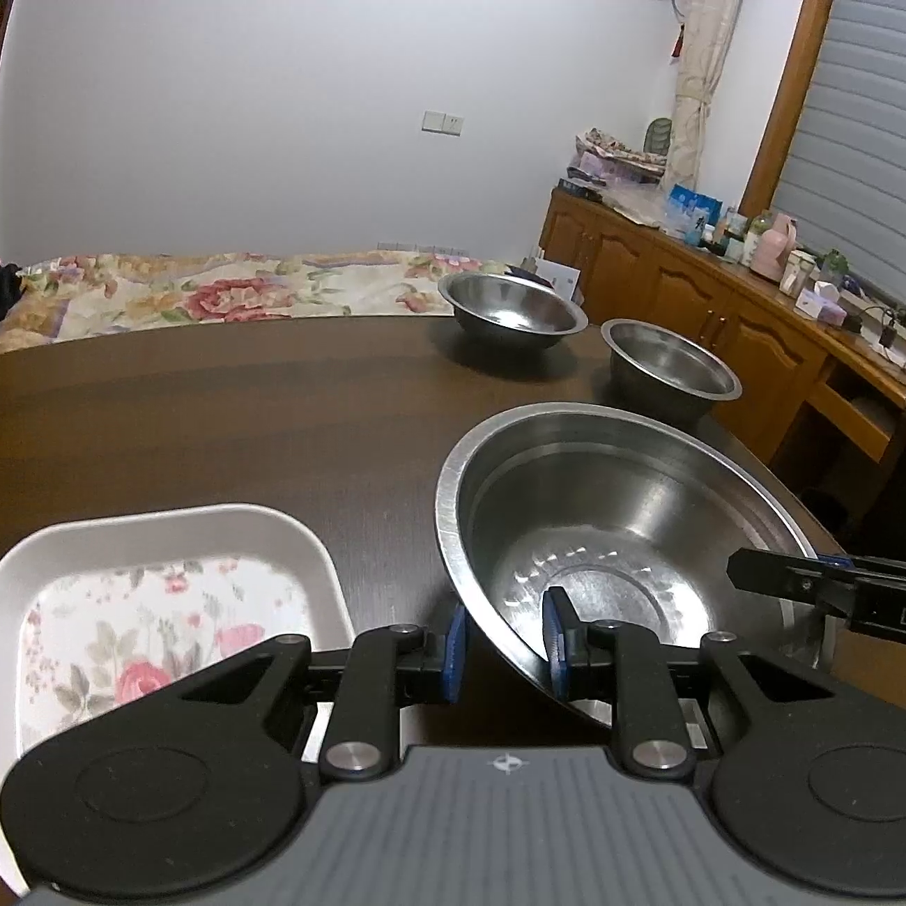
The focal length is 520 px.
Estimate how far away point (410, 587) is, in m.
0.228
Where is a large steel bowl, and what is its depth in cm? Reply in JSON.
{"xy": [615, 507], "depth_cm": 25.3}
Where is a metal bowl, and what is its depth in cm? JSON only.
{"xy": [662, 357], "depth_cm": 46.6}
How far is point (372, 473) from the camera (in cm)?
28.0
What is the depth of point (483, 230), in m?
2.163
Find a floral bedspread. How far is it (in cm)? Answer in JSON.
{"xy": [88, 294], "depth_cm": 83.7}
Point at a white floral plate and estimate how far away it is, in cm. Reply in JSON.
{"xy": [100, 611], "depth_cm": 15.0}
